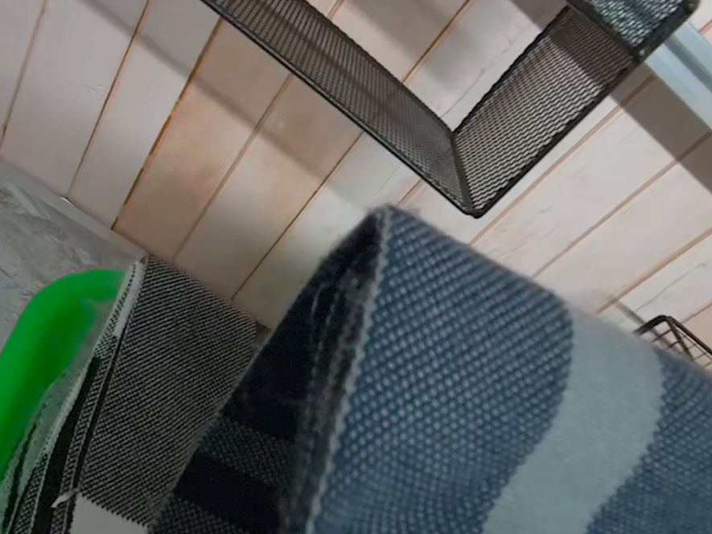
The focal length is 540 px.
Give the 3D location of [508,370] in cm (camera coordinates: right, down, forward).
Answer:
(2.9, 2.0, 11.3)

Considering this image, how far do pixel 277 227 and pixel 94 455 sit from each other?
29.1 cm

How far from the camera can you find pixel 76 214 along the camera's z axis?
0.461 meters

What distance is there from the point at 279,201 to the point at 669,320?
376 mm

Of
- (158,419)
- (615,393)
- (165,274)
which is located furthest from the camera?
(165,274)

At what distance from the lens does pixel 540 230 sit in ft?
1.659

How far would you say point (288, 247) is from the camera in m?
0.511

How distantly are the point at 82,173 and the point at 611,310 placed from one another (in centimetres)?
50.8

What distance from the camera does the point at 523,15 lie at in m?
0.405

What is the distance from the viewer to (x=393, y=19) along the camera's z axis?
1.324 feet

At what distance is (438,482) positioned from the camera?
0.358 ft

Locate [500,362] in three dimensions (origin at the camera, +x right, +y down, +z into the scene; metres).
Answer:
(0.028, 0.018, 0.112)

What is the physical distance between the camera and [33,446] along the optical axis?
0.855ft

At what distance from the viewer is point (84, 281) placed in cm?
30.6

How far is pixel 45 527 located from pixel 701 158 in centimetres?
50.7

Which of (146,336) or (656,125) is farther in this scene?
(656,125)

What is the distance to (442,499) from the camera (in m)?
0.110

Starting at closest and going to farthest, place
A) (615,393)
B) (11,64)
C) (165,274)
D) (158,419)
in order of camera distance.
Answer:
(615,393), (158,419), (165,274), (11,64)

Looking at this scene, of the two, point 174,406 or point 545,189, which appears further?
point 545,189

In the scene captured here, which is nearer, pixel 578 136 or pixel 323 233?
pixel 578 136

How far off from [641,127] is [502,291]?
0.404m

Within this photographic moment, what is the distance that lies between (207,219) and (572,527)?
421 mm

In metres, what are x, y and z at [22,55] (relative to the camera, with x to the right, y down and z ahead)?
(-0.270, -0.160, 0.406)
